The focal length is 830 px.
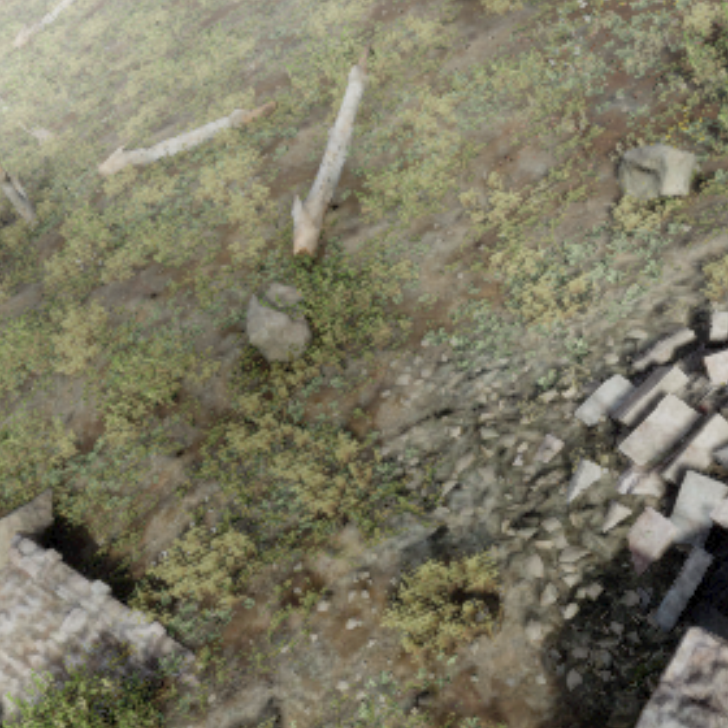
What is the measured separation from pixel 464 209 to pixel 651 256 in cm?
284

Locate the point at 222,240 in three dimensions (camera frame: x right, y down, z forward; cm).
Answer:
(-233, -201, 1342)

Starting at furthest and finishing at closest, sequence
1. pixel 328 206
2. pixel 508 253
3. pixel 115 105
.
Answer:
1. pixel 115 105
2. pixel 328 206
3. pixel 508 253

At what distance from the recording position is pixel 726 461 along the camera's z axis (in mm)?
6946

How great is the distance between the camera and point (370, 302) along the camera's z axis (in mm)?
11454

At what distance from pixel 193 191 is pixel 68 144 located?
581 centimetres

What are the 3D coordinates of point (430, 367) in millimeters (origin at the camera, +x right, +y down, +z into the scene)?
(793, 48, 10254)

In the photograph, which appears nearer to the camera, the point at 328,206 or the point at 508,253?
the point at 508,253

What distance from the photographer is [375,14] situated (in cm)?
1580

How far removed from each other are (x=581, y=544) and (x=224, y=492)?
4.55m

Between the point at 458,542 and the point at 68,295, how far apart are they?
8858mm

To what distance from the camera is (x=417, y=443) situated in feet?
31.0

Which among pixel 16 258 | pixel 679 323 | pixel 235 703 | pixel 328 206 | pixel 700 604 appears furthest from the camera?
pixel 16 258

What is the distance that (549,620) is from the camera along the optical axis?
7094mm

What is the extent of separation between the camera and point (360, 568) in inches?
330

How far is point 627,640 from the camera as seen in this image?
21.9 feet

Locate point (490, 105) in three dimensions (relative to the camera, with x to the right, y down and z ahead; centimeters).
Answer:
(194, -403, 1302)

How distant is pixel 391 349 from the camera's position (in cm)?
1081

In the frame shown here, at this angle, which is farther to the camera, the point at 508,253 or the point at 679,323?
the point at 508,253

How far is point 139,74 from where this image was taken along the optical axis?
66.1ft

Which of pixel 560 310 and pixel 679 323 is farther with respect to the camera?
pixel 560 310

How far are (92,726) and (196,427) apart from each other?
13.6ft

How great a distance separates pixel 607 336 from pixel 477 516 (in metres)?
2.68
